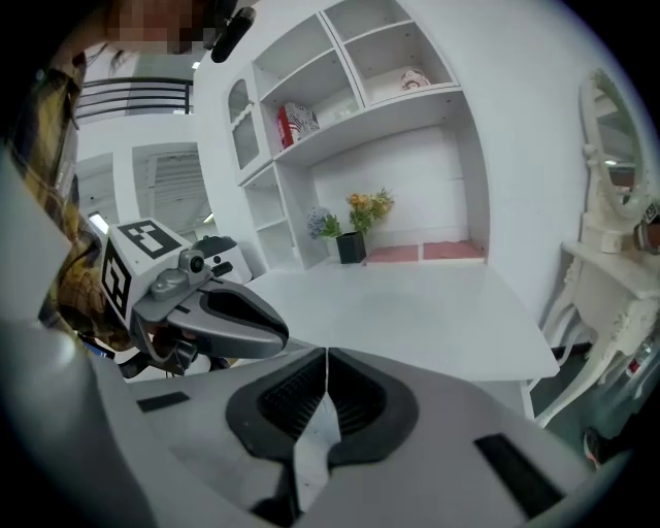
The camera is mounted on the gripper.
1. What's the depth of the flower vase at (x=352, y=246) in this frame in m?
0.605
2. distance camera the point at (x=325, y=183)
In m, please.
0.734
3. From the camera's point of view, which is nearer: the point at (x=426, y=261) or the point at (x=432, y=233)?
point at (x=426, y=261)
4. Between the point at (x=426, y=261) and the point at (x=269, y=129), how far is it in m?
0.811
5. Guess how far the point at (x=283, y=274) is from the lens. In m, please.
0.730
